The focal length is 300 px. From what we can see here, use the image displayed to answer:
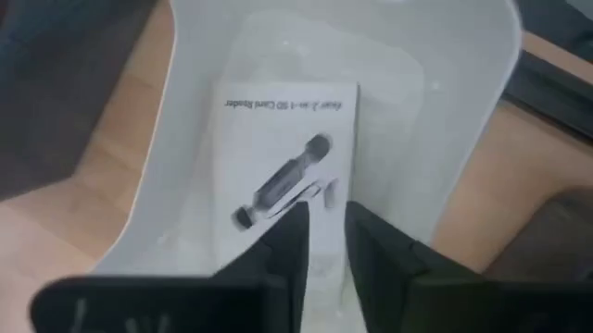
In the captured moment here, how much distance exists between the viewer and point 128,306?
34 millimetres

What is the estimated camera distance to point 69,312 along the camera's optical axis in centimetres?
3.5

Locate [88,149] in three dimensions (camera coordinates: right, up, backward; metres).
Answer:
(-0.150, 0.012, -0.216)

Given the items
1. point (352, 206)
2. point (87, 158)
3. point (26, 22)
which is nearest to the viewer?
point (352, 206)

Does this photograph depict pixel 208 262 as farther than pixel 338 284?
Yes

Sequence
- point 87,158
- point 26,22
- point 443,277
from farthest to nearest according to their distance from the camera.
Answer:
point 87,158 > point 26,22 > point 443,277

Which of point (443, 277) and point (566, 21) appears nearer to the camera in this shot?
point (443, 277)

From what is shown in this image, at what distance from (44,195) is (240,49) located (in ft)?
0.617

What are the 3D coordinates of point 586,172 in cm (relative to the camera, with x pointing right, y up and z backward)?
(16.8, -0.4, -17.1)

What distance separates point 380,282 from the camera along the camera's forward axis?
0.219 ft

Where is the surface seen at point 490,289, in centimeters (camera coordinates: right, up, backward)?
(2.3, -1.5, -3.5)

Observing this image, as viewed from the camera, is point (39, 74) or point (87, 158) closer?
point (39, 74)

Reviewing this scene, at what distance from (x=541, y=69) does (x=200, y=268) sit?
0.235 meters

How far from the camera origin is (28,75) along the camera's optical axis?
5.81 inches

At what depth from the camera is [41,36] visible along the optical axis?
142 millimetres

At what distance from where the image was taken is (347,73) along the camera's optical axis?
6.90 inches

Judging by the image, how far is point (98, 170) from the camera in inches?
8.53

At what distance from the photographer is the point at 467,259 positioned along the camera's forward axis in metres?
0.188

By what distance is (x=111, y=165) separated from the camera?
215 millimetres

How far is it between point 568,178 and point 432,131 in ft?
0.275

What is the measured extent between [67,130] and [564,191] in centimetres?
30.9

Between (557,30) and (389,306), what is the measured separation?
0.185 metres

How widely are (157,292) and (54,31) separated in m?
0.173
